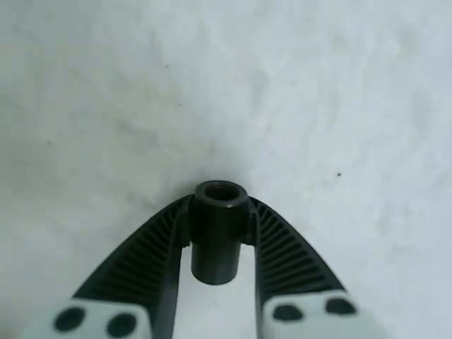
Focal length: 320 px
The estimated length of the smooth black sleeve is 41 mm.
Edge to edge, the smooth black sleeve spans 21 mm.
